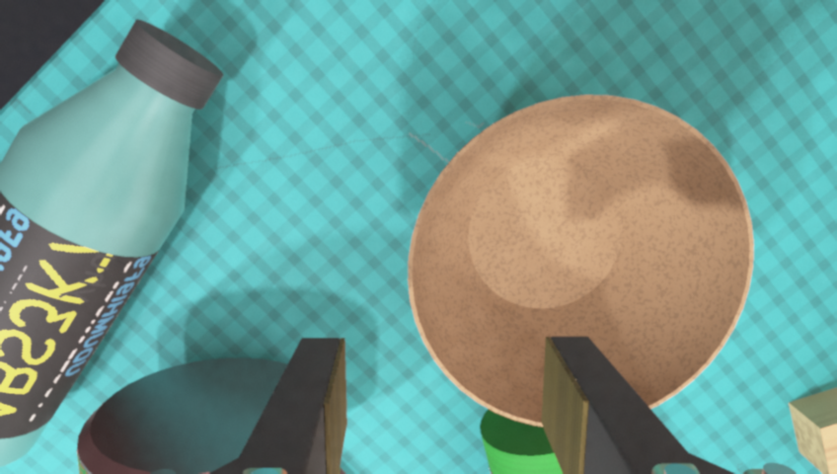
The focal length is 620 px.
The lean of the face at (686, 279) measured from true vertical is 26°.
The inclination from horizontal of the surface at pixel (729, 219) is 78°.
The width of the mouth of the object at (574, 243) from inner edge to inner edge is 10.6 cm.
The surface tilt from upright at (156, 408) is 0°.
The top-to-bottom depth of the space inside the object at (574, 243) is 4.9 cm.
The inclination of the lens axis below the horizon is 76°.
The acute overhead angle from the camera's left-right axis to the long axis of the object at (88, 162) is 55°.
